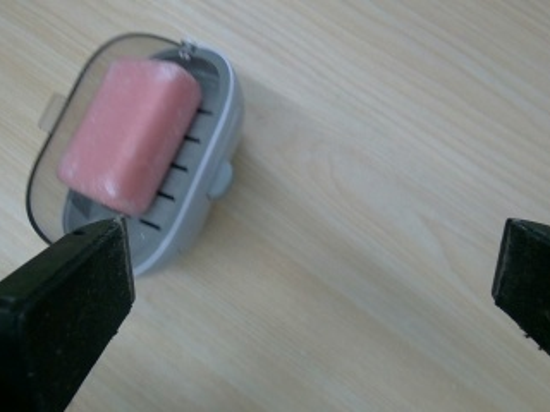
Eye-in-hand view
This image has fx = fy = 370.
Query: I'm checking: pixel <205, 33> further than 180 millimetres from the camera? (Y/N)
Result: Y.
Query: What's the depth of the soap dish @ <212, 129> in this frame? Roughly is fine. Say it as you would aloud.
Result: One hundred ninety-three millimetres.
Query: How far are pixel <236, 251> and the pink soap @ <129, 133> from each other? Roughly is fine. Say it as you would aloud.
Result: Ninety-four millimetres.
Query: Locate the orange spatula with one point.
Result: Not in the image.
